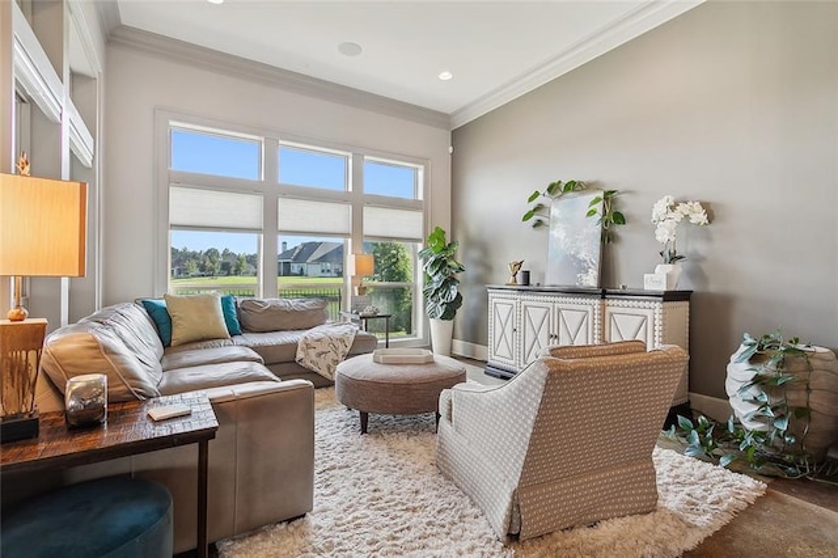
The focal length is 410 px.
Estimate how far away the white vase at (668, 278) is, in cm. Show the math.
Edge pixels: (654, 271), (682, 270)
Real size: about 22.0 cm
Apparent size = sqrt((682 - 654)^2 + (271 - 270)^2) = 28 px
Depth = focal length * real size / apparent size = 410 * 22.0 / 28 = 322.1 cm
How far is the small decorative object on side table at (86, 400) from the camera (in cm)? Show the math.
Edge pixels: (86, 374), (86, 427)
Real size: about 18.1 cm
Apparent size = 427 - 374 = 53 px
Depth = focal length * real size / apparent size = 410 * 18.1 / 53 = 140.0 cm
